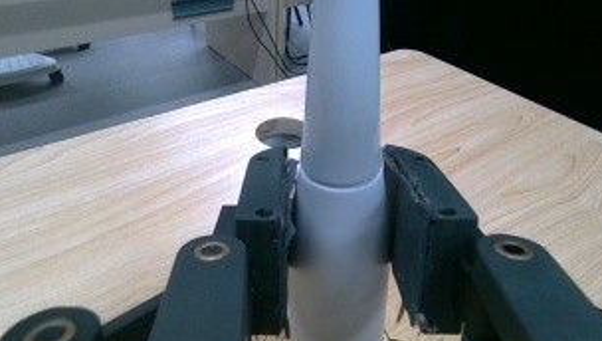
Please determine whether pixel (x=509, y=143) is closer to the camera than the handle near (x=343, y=119).
Answer: No
Of pixel (x=507, y=147) and pixel (x=589, y=86), which has the smaller depth?
Answer: Pixel (x=507, y=147)
Estimate the real-world distance between pixel (x=507, y=147) and the handle near (x=343, y=119). In inches, please.
Answer: About 12.9 inches
What's the range from the camera to pixel (x=82, y=318)? In inches, please.
Answer: About 2.3 inches
How far does pixel (x=601, y=48) lie from the point of view of this shot? In inches, please.
Answer: About 38.3 inches
Compared to pixel (x=34, y=207), how much farther from the lens is pixel (x=577, y=104)? In inches, please.
Answer: About 30.7 inches
What is the direct line distance between pixel (x=82, y=318) and pixel (x=601, y=48)? In inches, please.
Answer: About 47.0 inches
Length of the straight line joining pixel (x=589, y=86) and pixel (x=509, y=143)? In inches, please.
Answer: About 33.0 inches
